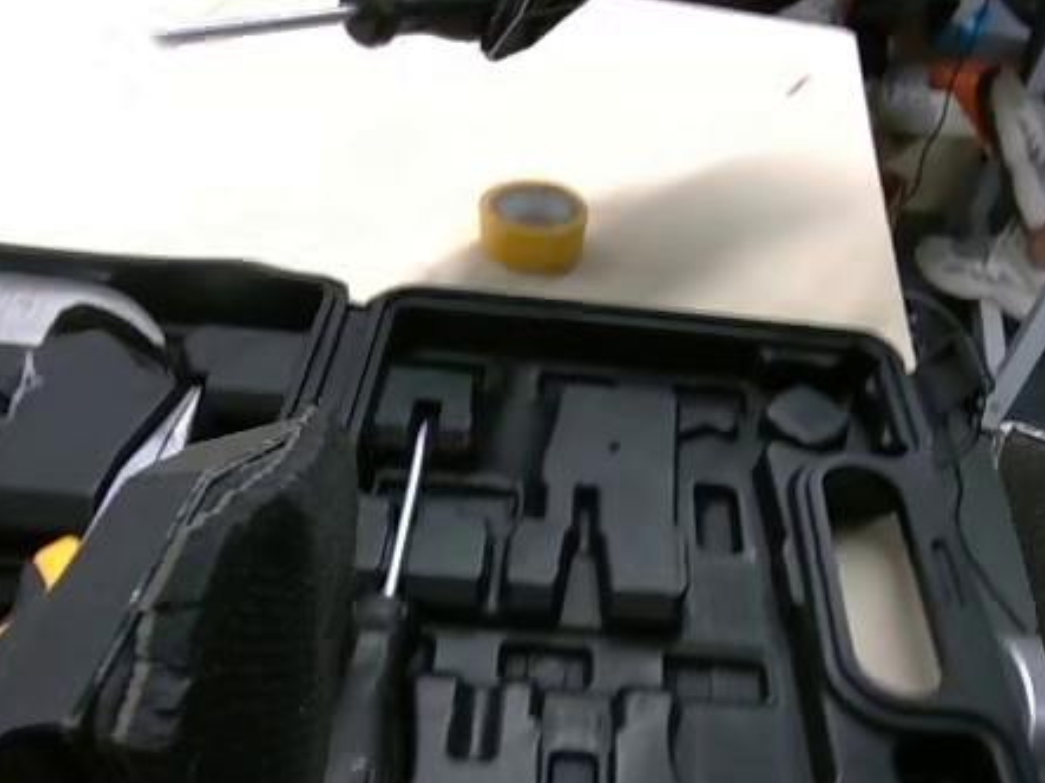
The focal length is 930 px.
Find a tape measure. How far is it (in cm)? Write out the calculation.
Position in the image: (534, 220)
Edges: (480, 227), (586, 227)
Size in the image = 586 - 480 = 106 px
Real size ≈ 4.3 cm
Distance = focal length × real size / size in the image = 930 × 4.3 / 106 = 37.7 cm
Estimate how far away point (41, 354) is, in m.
0.273
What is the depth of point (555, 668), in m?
0.250
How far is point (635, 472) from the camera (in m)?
0.281
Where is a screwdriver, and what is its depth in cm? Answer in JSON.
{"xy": [366, 779], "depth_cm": 20.1}
